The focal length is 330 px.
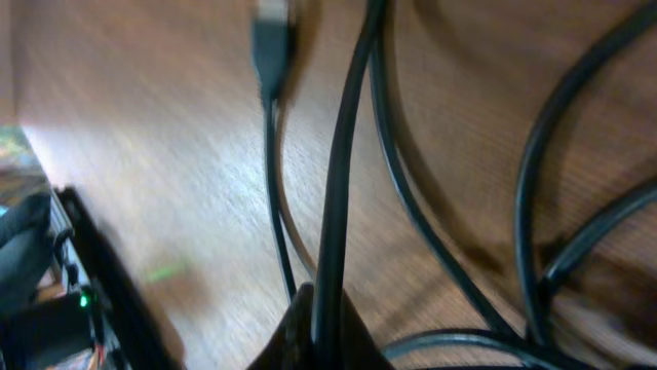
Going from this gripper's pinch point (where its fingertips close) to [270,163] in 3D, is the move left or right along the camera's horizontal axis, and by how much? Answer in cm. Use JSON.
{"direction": "left", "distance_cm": 3.0}

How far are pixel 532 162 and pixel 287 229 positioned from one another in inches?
4.67

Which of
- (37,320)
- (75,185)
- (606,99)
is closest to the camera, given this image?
(606,99)

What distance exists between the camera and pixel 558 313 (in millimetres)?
104

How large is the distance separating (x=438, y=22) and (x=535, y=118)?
48 mm

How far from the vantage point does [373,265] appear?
0.147 m

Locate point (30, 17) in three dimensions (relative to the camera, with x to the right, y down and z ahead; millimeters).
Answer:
(-446, -250, 500)

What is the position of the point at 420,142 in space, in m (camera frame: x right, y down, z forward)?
(0.036, -0.016, 0.128)

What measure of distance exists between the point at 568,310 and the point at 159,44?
11.43 inches

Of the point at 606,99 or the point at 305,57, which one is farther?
the point at 305,57

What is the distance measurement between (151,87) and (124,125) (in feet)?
0.220

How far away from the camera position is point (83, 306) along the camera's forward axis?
0.321 metres

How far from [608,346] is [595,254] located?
27 millimetres

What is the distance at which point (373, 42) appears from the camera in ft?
0.432

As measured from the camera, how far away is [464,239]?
12.1 cm

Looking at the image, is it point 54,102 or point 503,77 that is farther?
point 54,102

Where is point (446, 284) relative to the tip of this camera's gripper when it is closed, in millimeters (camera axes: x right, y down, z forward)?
(46, 3, 32)

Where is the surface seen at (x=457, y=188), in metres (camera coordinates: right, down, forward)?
(0.048, 0.002, 0.121)

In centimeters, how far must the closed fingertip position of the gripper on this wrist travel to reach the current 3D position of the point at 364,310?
6.5

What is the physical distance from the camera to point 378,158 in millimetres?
141

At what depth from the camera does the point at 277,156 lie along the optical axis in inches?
7.09

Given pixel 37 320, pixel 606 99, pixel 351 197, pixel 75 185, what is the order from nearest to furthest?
pixel 606 99 < pixel 351 197 < pixel 37 320 < pixel 75 185

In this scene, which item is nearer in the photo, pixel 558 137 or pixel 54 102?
pixel 558 137

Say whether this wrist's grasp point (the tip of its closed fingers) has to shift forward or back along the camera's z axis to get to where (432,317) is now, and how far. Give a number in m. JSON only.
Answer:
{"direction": "forward", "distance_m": 0.037}

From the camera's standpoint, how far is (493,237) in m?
0.114

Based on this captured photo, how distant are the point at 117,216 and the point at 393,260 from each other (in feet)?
1.052

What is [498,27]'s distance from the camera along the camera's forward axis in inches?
4.23
